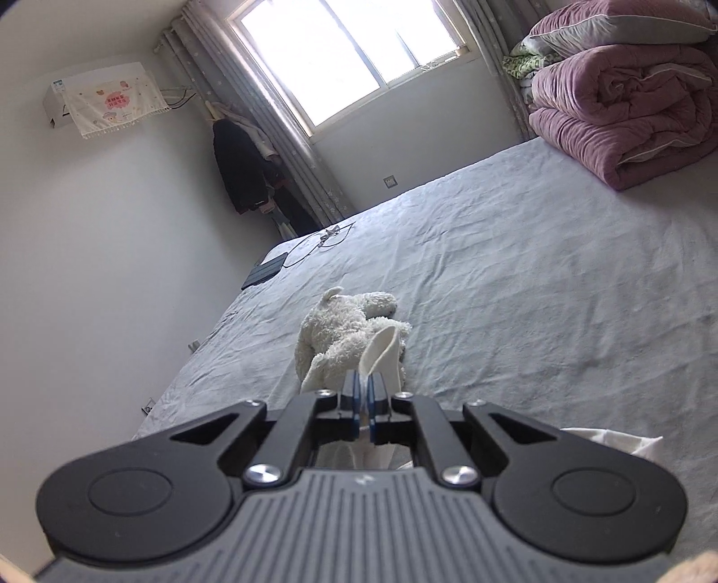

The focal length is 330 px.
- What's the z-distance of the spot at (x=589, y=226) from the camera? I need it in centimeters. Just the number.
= 53.8
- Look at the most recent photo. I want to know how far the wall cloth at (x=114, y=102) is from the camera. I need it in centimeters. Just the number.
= 143.6
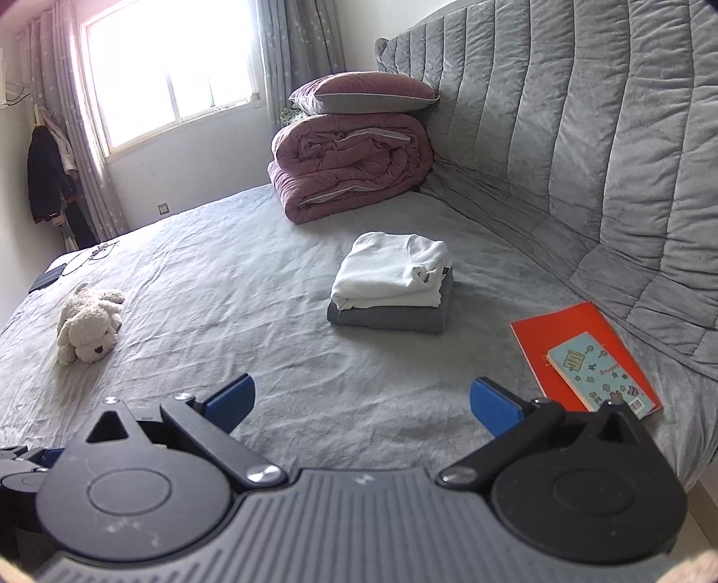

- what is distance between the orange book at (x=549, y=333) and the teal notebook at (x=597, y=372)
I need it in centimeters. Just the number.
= 10.7
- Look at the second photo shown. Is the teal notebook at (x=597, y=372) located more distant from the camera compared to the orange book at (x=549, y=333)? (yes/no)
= no
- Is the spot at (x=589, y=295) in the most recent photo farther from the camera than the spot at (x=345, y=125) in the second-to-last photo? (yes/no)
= no
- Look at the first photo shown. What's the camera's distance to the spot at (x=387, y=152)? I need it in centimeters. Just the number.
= 227.4
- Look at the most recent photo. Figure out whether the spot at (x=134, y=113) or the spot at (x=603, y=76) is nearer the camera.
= spot at (x=603, y=76)
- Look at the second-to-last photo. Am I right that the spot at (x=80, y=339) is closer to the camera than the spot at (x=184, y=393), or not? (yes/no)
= no
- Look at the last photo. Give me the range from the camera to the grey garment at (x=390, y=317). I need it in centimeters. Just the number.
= 53.4
